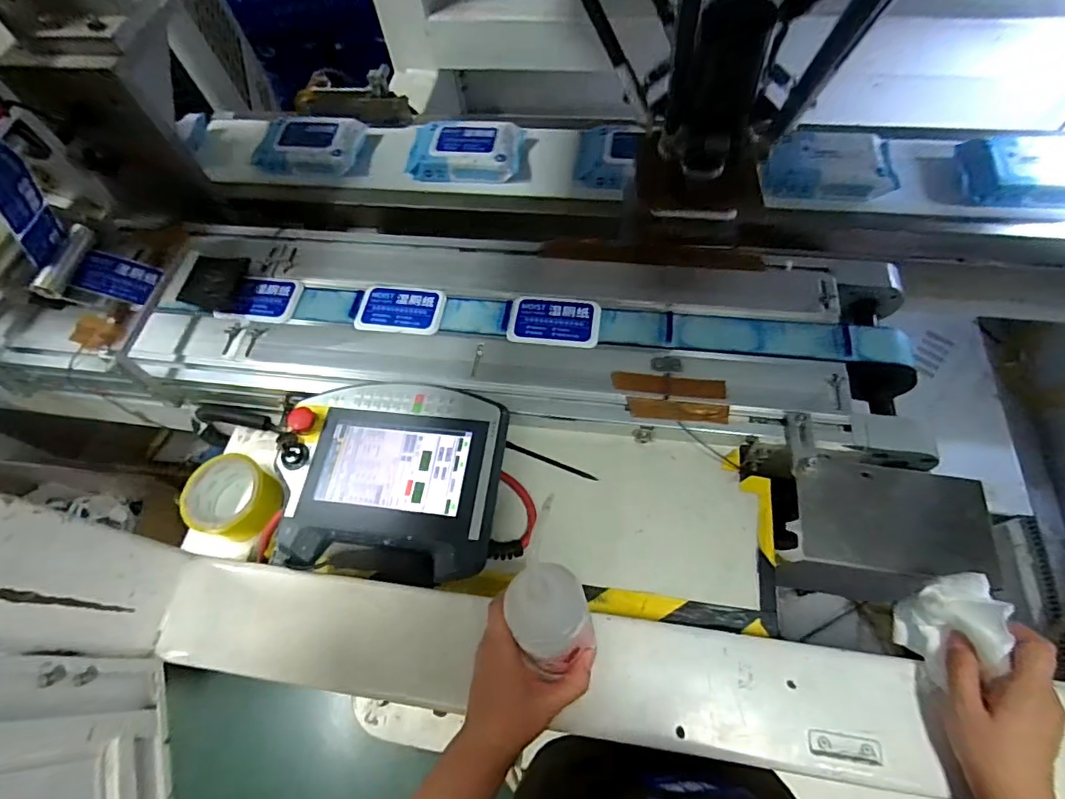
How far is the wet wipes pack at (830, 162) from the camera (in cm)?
76.8
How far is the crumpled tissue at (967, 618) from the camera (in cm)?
42.6
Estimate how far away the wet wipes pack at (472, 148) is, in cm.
83.6
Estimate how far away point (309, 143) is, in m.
0.848
